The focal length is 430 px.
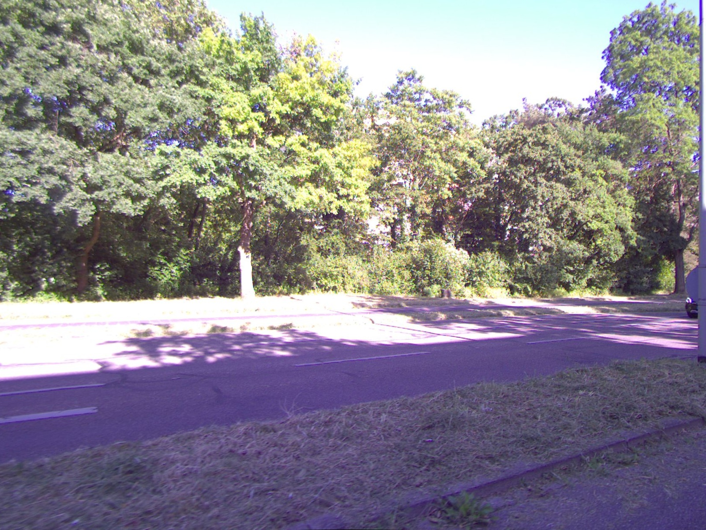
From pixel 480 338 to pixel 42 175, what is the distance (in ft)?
44.6

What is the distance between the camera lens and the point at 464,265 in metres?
29.9

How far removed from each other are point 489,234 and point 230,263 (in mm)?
26754

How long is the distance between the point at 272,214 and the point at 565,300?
1906 cm

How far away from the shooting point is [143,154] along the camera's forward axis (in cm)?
1488

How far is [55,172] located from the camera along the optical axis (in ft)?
44.3

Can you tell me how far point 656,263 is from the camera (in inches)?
1468

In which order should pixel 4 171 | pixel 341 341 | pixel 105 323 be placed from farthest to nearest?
pixel 4 171, pixel 105 323, pixel 341 341

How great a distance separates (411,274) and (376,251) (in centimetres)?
307

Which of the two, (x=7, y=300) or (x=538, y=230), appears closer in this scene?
(x=7, y=300)

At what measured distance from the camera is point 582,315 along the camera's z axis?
17.0 metres

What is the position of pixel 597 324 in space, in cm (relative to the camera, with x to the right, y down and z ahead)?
(764, 180, 1357)

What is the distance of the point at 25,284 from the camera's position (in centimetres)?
1873

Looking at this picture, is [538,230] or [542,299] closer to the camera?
[542,299]

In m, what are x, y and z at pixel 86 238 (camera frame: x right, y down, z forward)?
(-11.72, -1.10, 19.10)

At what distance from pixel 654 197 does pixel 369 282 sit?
2663cm

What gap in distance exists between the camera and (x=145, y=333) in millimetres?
11426

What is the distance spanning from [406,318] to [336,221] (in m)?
16.7

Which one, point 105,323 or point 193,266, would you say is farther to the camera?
point 193,266

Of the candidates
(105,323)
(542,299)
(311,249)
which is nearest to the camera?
(105,323)

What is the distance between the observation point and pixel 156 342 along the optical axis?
9.64 meters

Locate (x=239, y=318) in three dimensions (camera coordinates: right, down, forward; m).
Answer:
(-3.57, 1.63, 13.69)

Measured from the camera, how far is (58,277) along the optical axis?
18.1 metres
